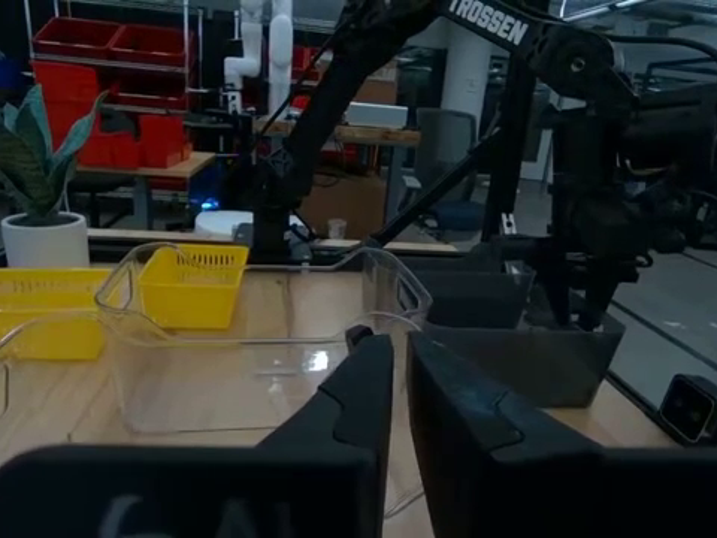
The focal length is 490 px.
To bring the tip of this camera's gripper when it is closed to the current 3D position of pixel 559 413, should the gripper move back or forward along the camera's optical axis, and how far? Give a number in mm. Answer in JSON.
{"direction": "forward", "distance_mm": 350}

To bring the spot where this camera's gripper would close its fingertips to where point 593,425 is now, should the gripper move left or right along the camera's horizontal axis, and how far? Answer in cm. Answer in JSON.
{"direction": "right", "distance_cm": 20.7}

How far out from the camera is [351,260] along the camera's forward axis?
31.81 inches

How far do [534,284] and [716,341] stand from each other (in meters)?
3.048

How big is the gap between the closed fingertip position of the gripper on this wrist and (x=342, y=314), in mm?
534

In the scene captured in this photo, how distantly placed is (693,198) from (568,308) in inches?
6.03

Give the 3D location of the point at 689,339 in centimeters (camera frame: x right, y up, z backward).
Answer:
(195.3, -41.9, -281.2)

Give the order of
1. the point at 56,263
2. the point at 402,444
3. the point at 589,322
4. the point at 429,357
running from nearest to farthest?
the point at 429,357
the point at 402,444
the point at 589,322
the point at 56,263

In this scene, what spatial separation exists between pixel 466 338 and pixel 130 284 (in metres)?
0.363

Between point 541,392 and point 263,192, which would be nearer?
point 541,392

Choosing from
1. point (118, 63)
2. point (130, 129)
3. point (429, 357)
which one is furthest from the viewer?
point (118, 63)

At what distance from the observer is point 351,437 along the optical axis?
2.39 inches

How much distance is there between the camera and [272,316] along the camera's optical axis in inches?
24.15

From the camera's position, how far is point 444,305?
53.8cm

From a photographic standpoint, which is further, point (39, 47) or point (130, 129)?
point (39, 47)

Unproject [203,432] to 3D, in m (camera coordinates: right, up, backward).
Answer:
(-0.129, -0.136, -0.402)

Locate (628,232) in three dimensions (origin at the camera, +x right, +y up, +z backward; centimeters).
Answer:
(23.9, 3.2, -42.5)

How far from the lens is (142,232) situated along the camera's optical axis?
865 mm

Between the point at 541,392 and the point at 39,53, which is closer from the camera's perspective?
the point at 541,392

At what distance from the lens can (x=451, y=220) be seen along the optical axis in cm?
290.2

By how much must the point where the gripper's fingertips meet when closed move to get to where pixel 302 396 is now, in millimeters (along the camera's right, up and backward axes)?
(-65, -103, -355)

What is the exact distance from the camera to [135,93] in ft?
11.619

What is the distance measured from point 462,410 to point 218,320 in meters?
0.531

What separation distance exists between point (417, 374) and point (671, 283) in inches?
180.48

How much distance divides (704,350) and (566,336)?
9.483ft

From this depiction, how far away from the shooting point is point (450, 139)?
316.4 cm

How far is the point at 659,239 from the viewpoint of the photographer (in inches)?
16.80
